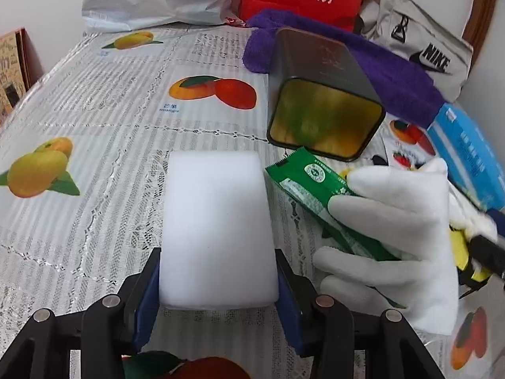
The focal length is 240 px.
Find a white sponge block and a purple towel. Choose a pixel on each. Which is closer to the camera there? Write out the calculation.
White sponge block: at (217, 243), depth ≈ 10.2 cm
Purple towel: at (408, 95), depth ≈ 21.2 cm
Comparison: 10.2 < 21.2
Closer to the camera: white sponge block
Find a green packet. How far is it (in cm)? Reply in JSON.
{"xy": [303, 175], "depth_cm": 16.1}
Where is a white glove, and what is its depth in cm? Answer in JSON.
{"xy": [402, 211], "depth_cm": 9.9}
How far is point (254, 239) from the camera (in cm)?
10.5
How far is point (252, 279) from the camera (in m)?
0.10
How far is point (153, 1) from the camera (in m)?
0.26
